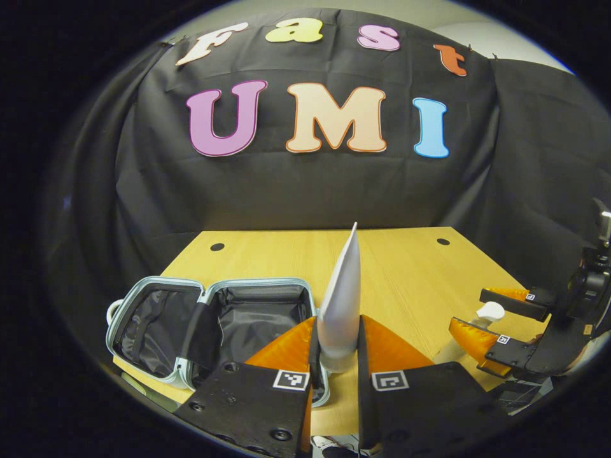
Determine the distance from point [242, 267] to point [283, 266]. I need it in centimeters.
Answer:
About 12.5 centimeters.
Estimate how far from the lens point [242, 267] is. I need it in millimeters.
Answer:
About 582 millimeters.
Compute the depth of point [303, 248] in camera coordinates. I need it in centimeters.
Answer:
About 66.9 centimeters.
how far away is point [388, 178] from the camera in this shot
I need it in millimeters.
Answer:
About 686 millimeters.
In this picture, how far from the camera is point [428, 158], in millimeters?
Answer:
About 634 millimeters.
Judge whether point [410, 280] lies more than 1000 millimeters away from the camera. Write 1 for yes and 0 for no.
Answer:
0
